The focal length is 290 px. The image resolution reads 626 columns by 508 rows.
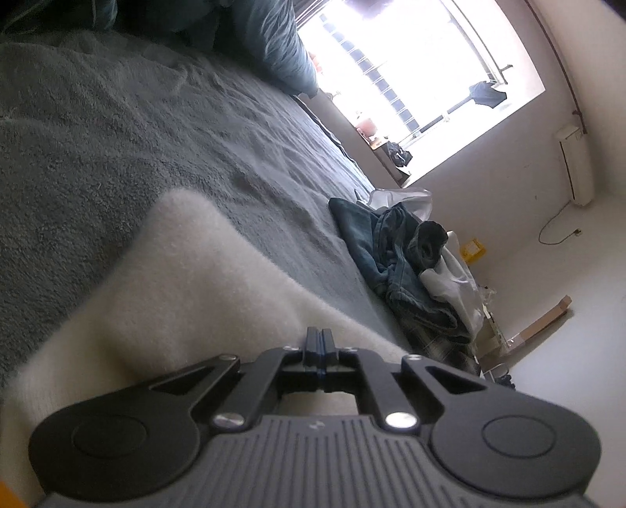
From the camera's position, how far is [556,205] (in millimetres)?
2094

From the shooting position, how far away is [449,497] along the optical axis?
35 millimetres

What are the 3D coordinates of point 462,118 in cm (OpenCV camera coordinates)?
(135.5, -138.5, 219.9)

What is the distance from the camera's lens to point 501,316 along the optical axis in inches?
81.72

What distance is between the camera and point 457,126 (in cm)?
217.3

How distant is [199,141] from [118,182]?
0.424 ft

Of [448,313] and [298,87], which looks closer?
[448,313]

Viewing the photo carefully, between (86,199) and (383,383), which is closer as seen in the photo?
(383,383)

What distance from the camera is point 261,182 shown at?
299 mm

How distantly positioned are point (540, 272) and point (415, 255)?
7.922 ft

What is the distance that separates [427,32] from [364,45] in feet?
2.031

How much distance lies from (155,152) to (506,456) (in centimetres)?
23.2

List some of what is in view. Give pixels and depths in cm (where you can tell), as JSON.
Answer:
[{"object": "grey bedspread", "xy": [117, 117], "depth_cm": 14.9}, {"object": "white fleecy garment", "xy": [176, 281]}]

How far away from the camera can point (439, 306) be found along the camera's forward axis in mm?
414

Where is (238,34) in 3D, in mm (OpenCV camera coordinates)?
(-137, -417, 381)

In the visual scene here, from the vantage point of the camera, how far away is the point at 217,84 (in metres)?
0.368

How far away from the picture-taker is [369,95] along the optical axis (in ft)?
7.423

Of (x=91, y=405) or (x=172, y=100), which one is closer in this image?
(x=91, y=405)
